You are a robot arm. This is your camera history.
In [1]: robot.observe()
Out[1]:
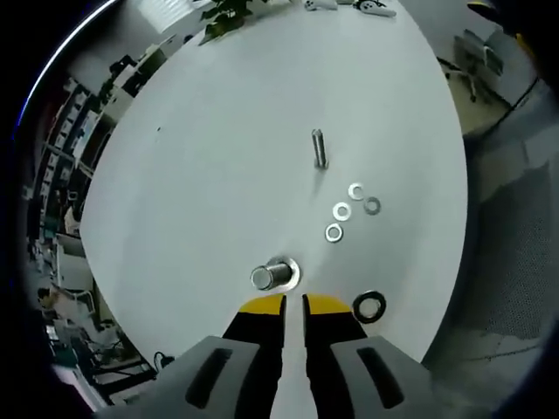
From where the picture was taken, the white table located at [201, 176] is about 24.9 centimeters away.
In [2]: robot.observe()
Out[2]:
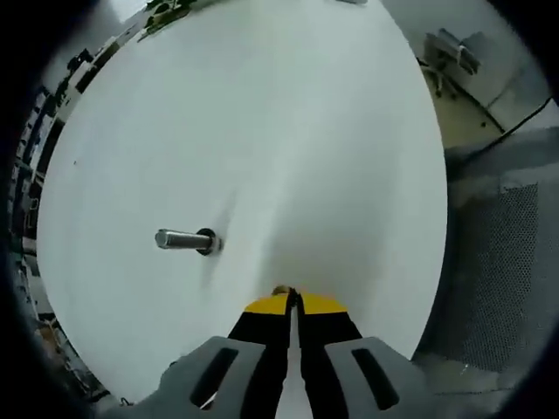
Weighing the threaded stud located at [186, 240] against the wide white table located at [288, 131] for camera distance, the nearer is the threaded stud.
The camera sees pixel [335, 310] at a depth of 8.2 centimeters.
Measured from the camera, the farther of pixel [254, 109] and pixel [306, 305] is pixel [254, 109].
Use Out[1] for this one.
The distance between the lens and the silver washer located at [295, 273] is 18.1 centimeters.
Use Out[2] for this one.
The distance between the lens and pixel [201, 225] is 13.4 centimeters.
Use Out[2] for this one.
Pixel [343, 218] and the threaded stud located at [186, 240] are 10.7 centimeters apart.
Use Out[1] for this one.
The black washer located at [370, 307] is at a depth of 16.2 centimeters.
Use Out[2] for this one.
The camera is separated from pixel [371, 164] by 14.1 centimeters.
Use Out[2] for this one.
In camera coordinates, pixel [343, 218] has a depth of 13.4 centimeters.
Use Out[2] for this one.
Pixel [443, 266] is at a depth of 12.3 centimeters.
